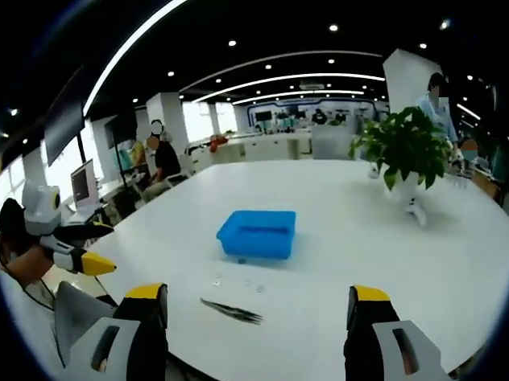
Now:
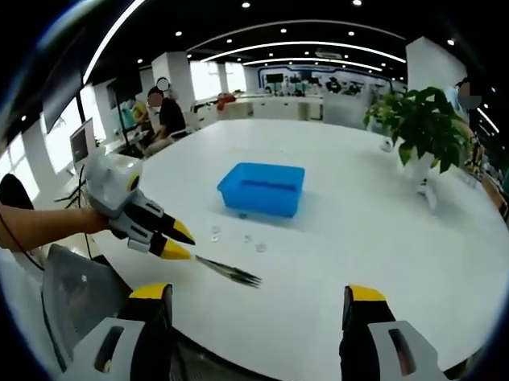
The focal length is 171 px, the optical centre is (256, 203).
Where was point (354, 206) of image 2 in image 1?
[345, 240]
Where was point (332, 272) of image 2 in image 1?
[327, 304]
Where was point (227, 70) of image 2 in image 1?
[218, 110]
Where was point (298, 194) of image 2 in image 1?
[291, 237]
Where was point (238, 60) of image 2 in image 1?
[228, 100]
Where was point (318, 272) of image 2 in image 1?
[314, 305]
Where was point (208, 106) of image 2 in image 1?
[202, 148]
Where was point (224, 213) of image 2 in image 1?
[224, 260]
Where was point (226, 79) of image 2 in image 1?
[217, 120]
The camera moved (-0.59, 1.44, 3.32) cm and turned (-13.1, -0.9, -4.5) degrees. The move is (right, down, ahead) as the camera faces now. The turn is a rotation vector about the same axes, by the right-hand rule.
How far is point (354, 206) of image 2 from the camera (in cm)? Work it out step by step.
Match in image 1: (345, 240)
Lens distortion: too large to triangulate
Depth by eye ≈ 33.7 cm
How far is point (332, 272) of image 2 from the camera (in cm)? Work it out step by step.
Match in image 1: (327, 304)
Lens distortion: too large to triangulate
Depth by eye ≈ 22.9 cm
